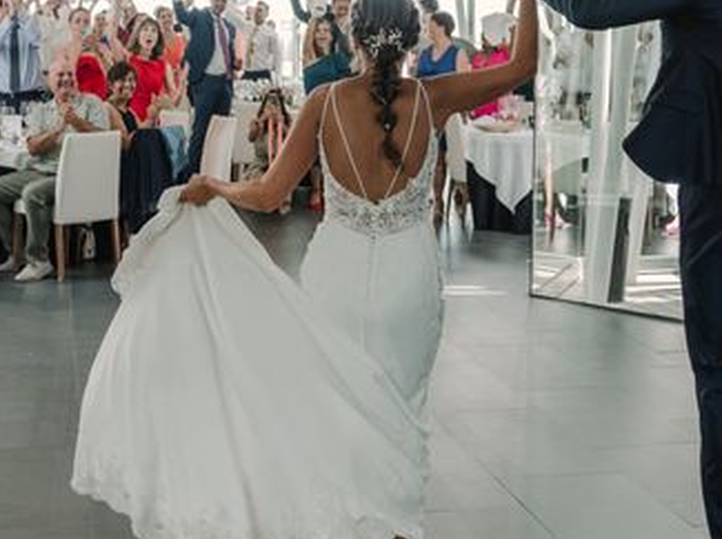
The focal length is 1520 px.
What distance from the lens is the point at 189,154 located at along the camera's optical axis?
12.4 m

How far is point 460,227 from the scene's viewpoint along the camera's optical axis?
41.0 feet

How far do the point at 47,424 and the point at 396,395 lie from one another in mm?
2532

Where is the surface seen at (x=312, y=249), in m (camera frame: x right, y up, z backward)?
(-0.13, 0.05, -4.04)

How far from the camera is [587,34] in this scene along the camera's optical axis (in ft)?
28.4

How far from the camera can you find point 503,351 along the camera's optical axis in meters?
7.47

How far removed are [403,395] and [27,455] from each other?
2.02 m

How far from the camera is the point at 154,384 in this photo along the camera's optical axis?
3.73 meters

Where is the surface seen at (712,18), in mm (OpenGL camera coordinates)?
(864, 618, -3754)

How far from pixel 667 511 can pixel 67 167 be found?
545 cm

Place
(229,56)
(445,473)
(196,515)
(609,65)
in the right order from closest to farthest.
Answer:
(196,515) → (445,473) → (609,65) → (229,56)

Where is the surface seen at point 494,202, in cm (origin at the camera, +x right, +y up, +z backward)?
(108, 54, -1238)

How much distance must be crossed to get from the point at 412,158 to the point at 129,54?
8924 mm

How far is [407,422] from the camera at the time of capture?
377 cm

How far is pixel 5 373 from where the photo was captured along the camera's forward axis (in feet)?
22.4

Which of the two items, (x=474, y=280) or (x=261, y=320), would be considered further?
(x=474, y=280)

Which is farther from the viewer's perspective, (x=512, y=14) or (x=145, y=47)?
(x=512, y=14)

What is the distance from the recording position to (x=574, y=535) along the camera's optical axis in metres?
4.68

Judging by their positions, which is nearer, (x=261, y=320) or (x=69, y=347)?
(x=261, y=320)

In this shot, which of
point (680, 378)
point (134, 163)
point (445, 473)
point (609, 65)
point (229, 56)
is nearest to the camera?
point (445, 473)

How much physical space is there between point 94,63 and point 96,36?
11.1 ft

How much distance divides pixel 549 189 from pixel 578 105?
1.79ft

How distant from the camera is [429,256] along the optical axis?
156 inches
